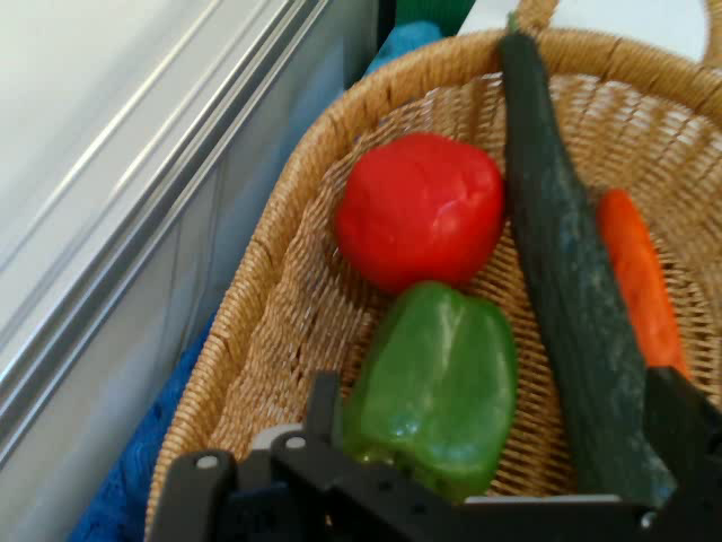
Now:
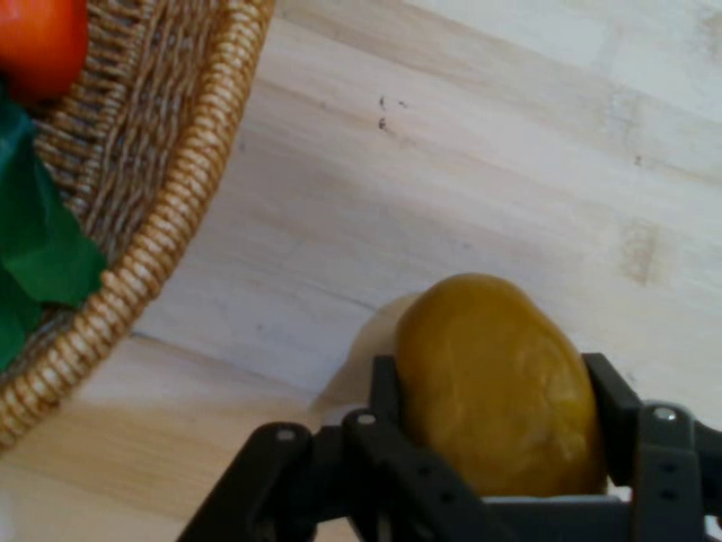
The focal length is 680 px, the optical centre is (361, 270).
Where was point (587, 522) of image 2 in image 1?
on the gripper
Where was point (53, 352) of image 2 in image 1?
out of view
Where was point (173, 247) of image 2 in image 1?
out of view
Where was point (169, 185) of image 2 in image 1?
out of view
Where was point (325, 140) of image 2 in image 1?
out of view
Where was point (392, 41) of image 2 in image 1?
out of view
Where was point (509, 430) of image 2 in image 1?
out of view
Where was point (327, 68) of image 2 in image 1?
out of view
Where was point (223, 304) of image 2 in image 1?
out of view
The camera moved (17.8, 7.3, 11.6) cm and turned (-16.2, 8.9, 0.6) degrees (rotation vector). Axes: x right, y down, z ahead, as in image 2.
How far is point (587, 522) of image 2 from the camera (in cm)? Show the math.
Match in image 1: it moves with the camera, so can't triangulate
Depth by eye ≈ 10.5 cm
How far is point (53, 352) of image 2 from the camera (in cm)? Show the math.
Match in image 1: out of view, so can't triangulate
Depth by eye ≈ 13.6 cm
